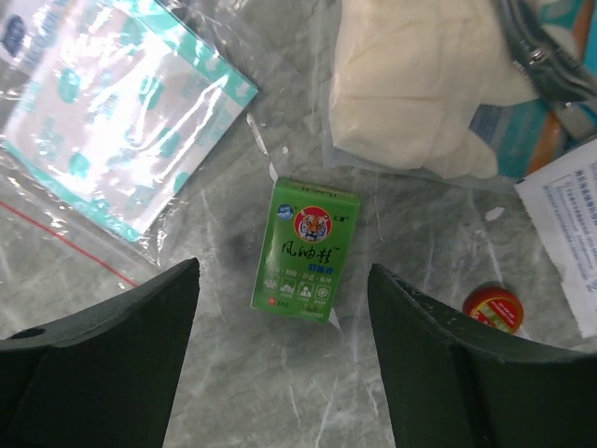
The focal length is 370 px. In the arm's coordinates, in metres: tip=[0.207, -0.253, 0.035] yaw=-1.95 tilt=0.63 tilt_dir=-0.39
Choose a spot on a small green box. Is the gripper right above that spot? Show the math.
Small green box: at (307, 245)
Spot straight below the gripper: (283, 265)
Gap right in the image ≈ 0.010 m
Gap up in the image ≈ 0.009 m
Image right, in the arm's axes = (cos(yaw), sin(yaw)) = (cos(-1.95), sin(-1.95)) = (-0.370, -0.929)
Image up, in the arm's axes = (-sin(yaw), cos(yaw)) = (0.929, -0.370)
Move = gap right × image right + gap up × image up = 0.010 × (-0.370, -0.929) + 0.009 × (0.929, -0.370) = (0.005, -0.013) m
Goal = tip + move = (0.207, -0.253) + (0.005, -0.013) = (0.212, -0.266) m
Distance to move = √(0.005² + (-0.013)²) = 0.014 m
Lined up (within 0.02 m)? 0.014 < 0.02, so yes
